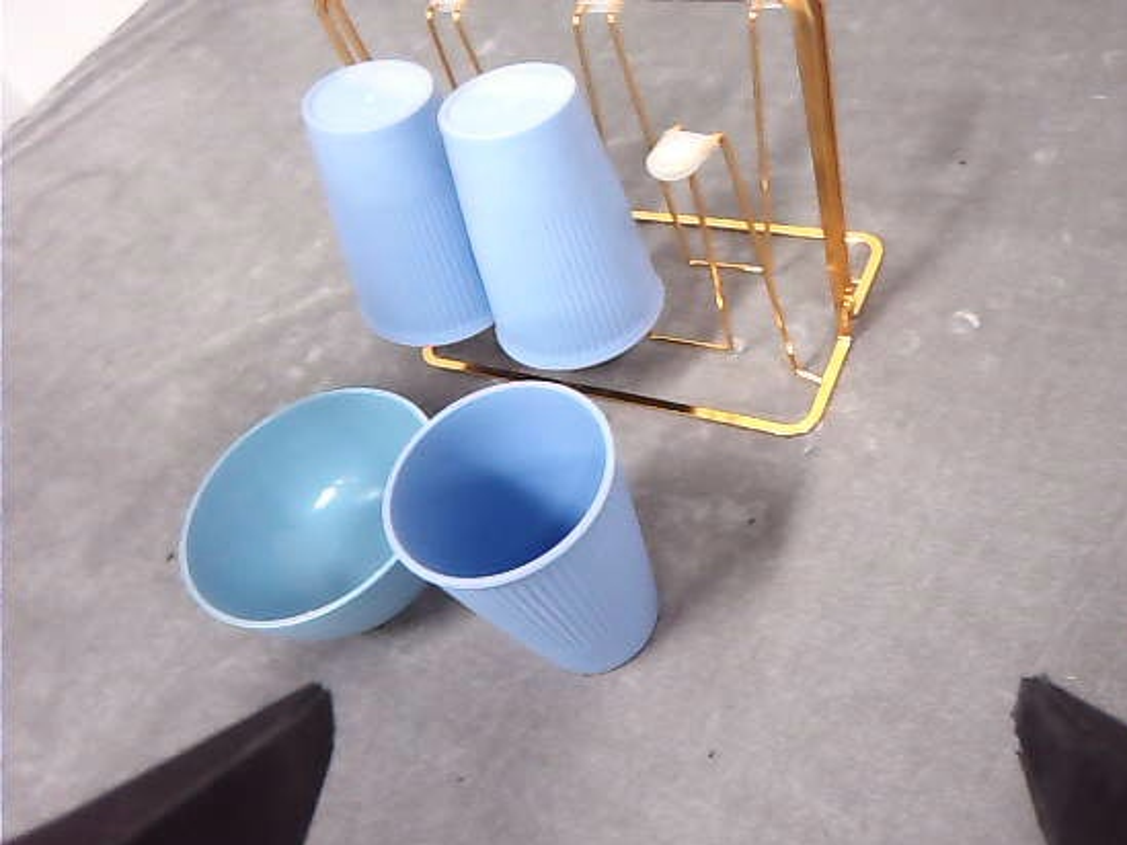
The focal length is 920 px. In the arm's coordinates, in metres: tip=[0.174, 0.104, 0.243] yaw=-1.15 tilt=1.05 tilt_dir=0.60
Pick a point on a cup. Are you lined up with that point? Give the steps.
Cup: at (524, 524)
Where the gripper would land if lowered vertically: below the picture
Error right in the picture: about -0.113 m
Error up in the picture: about 0.163 m
Picture right, in the arm's axes = (cos(yaw), sin(yaw)) = (cos(-1.15), sin(-1.15)) = (0.408, -0.913)
Picture up, in the arm's axes = (-sin(yaw), cos(yaw)) = (0.913, 0.408)
Move = error right * picture right + error up * picture up = -0.113 * (0.408, -0.913) + 0.163 * (0.913, 0.408) = (0.103, 0.170) m
Goal = tip + move = (0.174, 0.104) + (0.103, 0.170) = (0.277, 0.274) m
Length of the move = sqrt(0.103^2 + 0.170^2) = 0.199 m
Lined up (within 0.02 m)? 0.199 >= 0.02, so no
